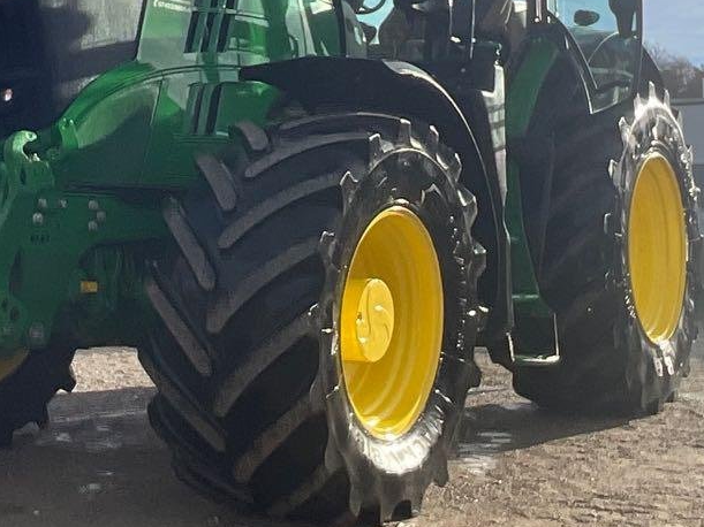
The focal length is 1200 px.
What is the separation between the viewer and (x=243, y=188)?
12.4 feet

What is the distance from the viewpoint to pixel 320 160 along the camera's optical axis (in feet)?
12.8

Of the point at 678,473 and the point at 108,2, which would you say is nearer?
the point at 108,2

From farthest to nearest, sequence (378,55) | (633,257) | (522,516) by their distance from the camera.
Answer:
(633,257) > (378,55) > (522,516)

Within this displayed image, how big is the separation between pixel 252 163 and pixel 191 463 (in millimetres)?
966

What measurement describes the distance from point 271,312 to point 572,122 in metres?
2.97

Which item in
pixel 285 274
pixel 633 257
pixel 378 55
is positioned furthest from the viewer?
pixel 633 257

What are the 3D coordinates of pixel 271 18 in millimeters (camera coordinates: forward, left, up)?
(4831, 330, 1002)

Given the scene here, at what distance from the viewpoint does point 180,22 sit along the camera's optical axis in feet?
14.6

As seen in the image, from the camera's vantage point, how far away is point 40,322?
157 inches

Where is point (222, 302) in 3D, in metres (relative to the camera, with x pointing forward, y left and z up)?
(3.58, 0.39, -0.11)

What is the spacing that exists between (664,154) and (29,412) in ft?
12.2

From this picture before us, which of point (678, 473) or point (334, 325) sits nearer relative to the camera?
point (334, 325)

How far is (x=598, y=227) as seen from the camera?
18.9ft

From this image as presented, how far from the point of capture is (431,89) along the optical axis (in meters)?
4.58

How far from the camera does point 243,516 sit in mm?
4216

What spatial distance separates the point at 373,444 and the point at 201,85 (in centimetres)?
149

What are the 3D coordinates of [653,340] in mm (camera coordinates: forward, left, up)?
(6620, -1633, -410)

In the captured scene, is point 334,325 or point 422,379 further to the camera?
point 422,379

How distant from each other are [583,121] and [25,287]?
10.6 feet

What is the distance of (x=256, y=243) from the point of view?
3.67 meters

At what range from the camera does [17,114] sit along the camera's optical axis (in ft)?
13.6

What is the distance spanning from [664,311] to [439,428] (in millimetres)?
2992
